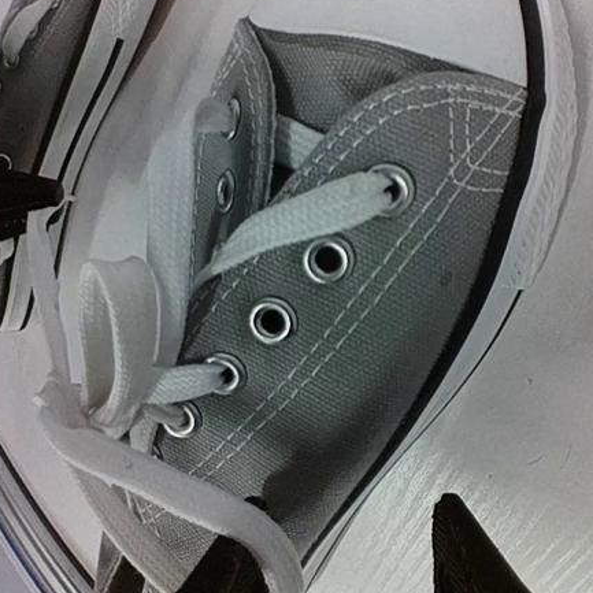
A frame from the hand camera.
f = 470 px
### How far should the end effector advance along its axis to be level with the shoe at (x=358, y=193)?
approximately 1.6 cm

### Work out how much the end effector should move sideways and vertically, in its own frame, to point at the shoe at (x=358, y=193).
left by 0.1 cm; up by 6.5 cm

